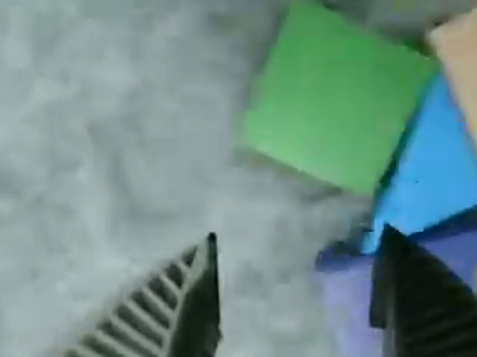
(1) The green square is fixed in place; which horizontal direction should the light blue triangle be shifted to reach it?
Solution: left
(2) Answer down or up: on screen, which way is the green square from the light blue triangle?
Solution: up
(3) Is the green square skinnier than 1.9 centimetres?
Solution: no
